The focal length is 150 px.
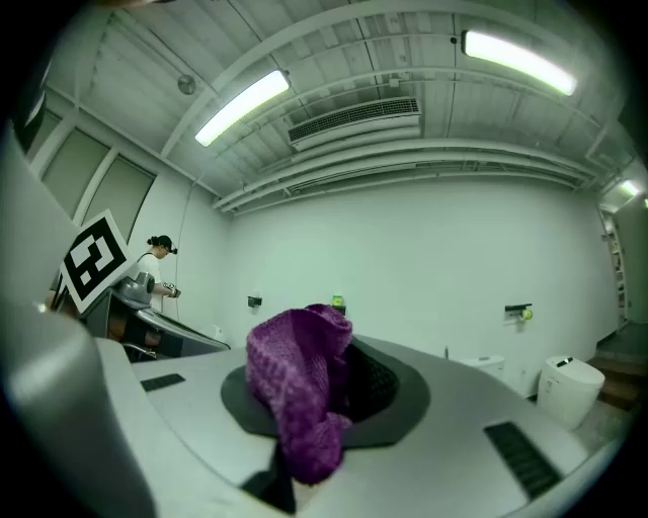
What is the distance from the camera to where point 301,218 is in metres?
2.03

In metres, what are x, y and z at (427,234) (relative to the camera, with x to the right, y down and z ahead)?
(1.031, -0.251, 1.385)

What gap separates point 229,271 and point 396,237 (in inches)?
101.77

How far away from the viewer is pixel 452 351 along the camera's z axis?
3.388 feet

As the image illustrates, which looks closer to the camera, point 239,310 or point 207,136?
point 207,136

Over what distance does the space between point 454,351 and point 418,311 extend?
1.741ft

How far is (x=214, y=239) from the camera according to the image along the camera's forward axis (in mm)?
2355

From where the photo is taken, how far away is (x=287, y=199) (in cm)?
212.3

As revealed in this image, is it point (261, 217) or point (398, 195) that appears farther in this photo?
point (261, 217)

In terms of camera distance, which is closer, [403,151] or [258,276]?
[403,151]

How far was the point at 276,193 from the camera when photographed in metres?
2.27

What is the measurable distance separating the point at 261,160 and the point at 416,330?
2747 mm

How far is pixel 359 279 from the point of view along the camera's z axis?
5.041 ft

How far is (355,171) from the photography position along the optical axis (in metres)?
1.70

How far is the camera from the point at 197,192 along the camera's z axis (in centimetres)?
203.9

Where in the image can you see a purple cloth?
(297, 400)

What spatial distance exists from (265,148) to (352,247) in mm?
1688

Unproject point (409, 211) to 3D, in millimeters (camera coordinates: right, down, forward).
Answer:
(904, -511, 1510)
